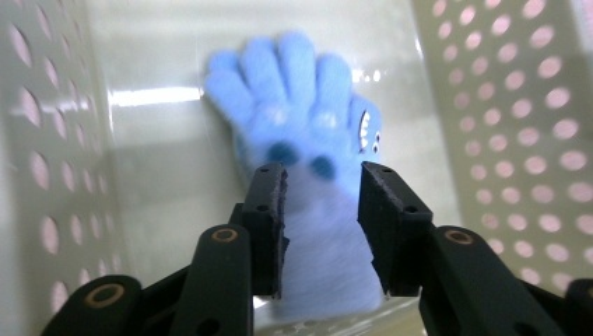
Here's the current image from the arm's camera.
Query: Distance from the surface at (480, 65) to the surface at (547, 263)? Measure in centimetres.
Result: 11.4
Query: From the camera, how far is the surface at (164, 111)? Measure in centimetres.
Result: 14.8
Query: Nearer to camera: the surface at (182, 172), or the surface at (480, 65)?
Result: surface at (182, 172)
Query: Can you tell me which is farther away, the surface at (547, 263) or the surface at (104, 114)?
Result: surface at (547, 263)
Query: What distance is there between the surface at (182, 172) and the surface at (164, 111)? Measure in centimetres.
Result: 3.1
